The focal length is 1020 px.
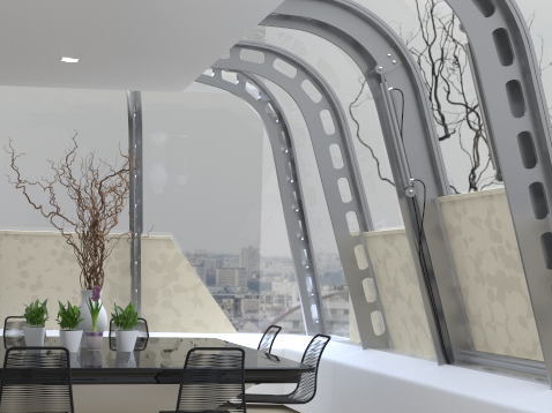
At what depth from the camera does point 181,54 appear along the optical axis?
7.48m

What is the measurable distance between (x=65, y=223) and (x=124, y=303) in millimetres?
1012

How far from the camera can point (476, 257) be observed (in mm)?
6867

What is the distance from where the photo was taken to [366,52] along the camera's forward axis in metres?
7.26

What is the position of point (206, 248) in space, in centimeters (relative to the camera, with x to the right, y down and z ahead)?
(-71, 44, 1053)

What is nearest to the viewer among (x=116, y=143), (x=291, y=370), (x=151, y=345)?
(x=291, y=370)

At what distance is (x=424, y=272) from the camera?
726 centimetres

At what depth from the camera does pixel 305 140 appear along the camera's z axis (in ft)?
32.3

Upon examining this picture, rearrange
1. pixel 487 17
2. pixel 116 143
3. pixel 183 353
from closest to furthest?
1. pixel 487 17
2. pixel 183 353
3. pixel 116 143

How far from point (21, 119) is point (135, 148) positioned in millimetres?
1141

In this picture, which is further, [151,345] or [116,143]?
[116,143]

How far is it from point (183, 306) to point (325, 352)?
201 centimetres

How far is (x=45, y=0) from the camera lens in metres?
6.14

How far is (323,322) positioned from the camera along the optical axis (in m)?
10.6

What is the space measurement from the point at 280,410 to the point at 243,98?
308cm

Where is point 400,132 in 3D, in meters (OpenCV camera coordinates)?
(0.87, -0.52, 7.21)

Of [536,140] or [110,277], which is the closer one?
[536,140]

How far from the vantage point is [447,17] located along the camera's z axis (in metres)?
6.45

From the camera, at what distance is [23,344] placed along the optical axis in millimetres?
7876

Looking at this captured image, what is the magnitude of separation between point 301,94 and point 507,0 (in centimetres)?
314

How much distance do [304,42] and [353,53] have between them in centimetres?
108

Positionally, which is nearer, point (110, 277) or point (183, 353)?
point (183, 353)

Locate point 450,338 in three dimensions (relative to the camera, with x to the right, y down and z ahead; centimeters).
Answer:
(125, 94, 722)
